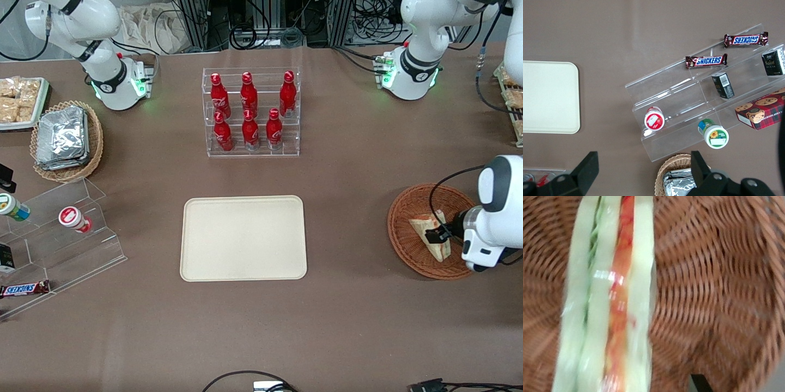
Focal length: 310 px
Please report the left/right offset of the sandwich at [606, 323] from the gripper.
right: 0.3cm
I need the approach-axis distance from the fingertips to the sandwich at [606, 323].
0.7cm
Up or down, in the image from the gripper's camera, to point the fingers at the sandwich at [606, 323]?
up
